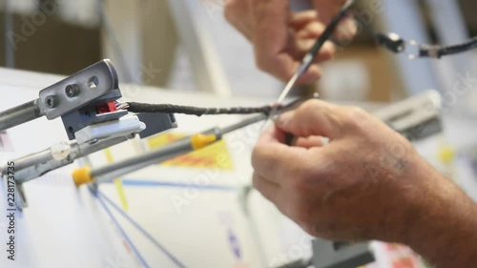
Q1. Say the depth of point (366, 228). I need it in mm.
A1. 1115 mm

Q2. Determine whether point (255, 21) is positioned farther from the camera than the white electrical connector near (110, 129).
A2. yes

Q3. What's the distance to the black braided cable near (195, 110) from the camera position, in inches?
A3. 38.7 in

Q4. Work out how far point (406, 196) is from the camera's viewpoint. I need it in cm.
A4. 110.8 cm

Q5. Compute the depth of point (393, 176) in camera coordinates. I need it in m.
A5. 1.104 m

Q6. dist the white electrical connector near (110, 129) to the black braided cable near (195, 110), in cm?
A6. 12.2 cm

